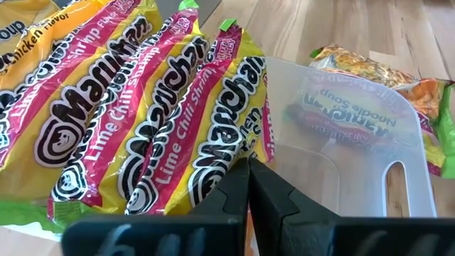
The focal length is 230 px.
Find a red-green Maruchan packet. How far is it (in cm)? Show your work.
Position in the image: (210, 130)
Endpoints: (172, 113), (238, 155)
Span in pixels = √((238 − 172)² + (155 − 113)²) = 78 px
Real span ≈ 3.2 cm
Distance = focal length × real span ÷ span in pixels = 230 × 3.2 ÷ 78 = 9.4 cm
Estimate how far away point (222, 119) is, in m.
0.10
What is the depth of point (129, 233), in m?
0.04
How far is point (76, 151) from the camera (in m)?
0.09
